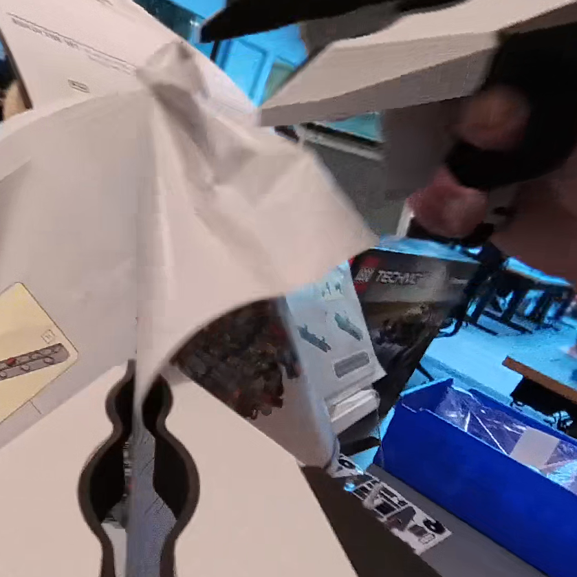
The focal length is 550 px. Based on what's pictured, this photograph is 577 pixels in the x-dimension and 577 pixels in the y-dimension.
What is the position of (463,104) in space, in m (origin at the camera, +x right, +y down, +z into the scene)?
(0.049, -0.052, 0.212)

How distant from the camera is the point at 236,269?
144mm

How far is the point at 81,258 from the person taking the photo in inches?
9.13

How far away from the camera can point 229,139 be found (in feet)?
0.591

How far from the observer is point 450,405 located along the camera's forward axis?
892 mm

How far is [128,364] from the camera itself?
12.2 cm

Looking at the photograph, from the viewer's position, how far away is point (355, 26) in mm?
244

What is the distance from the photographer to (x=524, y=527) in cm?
67.7

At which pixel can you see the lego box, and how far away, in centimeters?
(410, 289), 76.3 centimeters

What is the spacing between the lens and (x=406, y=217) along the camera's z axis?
107.1 centimetres

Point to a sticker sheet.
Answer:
(389, 510)
